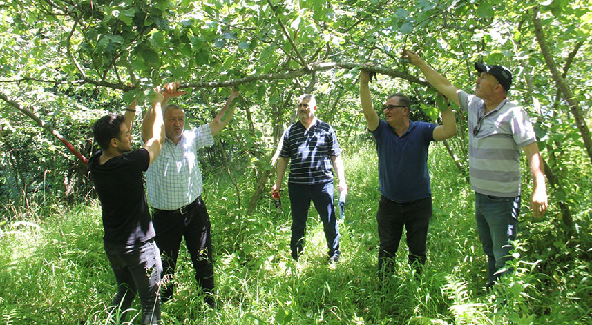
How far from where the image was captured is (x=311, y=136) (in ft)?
11.8

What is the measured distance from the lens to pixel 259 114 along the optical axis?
5.12 meters

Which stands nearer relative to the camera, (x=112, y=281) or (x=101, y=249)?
(x=112, y=281)

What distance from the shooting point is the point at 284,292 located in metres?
2.78

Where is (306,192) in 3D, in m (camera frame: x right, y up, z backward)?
(0.11, -0.32, -3.58)

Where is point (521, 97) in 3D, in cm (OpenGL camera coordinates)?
(185, 53, -280)

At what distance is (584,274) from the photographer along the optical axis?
8.50 ft

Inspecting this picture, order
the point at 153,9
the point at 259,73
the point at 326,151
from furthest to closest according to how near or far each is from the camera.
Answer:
the point at 326,151
the point at 259,73
the point at 153,9

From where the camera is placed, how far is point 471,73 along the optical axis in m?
4.42

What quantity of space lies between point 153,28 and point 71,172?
20.7ft

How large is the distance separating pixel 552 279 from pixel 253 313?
239 centimetres

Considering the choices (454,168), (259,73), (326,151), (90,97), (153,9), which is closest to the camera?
(153,9)

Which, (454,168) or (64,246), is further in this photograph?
(454,168)

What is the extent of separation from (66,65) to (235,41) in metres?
1.57

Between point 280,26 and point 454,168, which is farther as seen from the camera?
point 454,168

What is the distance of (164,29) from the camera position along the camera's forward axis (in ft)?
7.43

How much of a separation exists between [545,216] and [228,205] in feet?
10.9

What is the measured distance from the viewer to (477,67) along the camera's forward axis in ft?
8.02

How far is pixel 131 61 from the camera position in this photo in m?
2.19

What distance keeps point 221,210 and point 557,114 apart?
10.7ft

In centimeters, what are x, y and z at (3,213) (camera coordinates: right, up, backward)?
(-562, -98, -657)

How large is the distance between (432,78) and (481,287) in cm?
177

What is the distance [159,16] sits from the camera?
87.0 inches
